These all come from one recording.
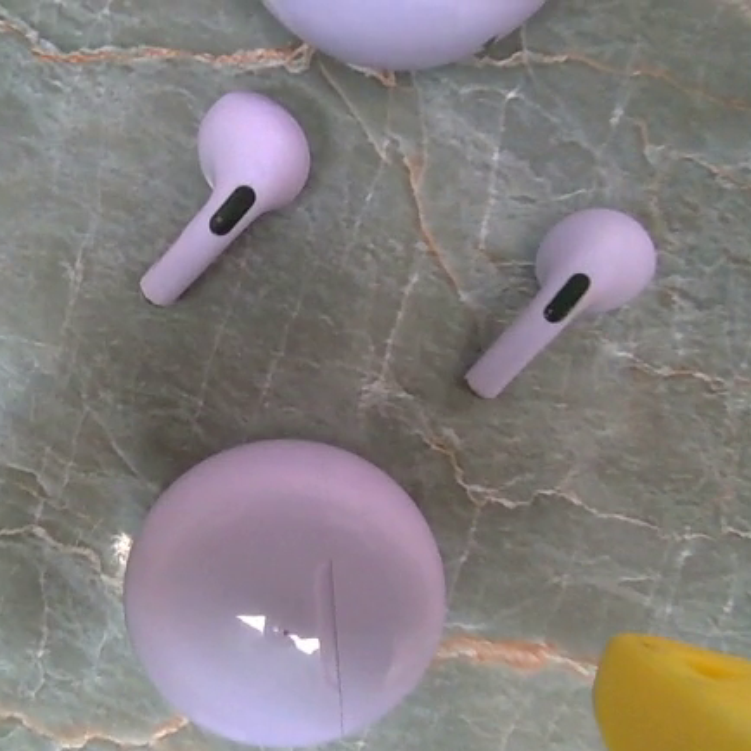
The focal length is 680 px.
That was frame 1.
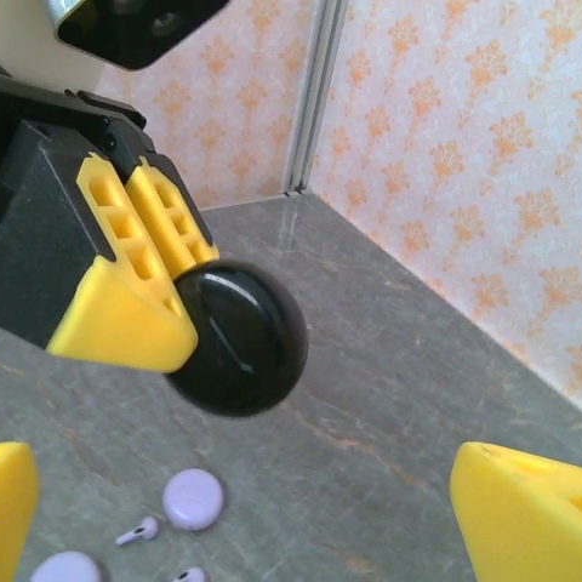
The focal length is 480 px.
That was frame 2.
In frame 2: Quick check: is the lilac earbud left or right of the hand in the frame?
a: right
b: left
b: left
